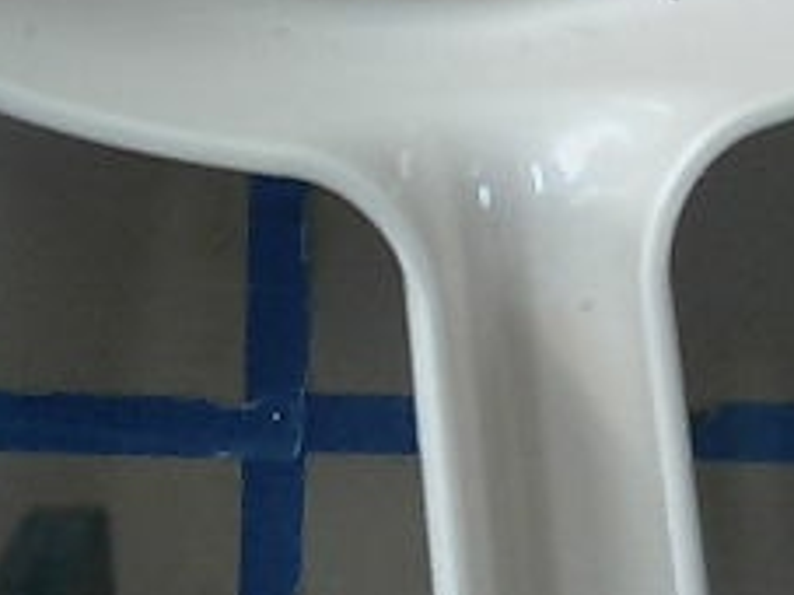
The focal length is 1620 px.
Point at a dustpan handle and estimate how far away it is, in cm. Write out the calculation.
Position in the image: (554, 449)
Edge pixels: (435, 589), (700, 567)
Apparent size = sqrt((700 - 435)**2 + (589 - 567)**2) = 266 px
Real size ~ 3.2 cm
Depth = focal length * real size / apparent size = 1620 * 3.2 / 266 = 19.5 cm
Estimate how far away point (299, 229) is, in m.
0.25
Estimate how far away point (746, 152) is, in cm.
25.7
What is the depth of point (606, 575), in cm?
19.1
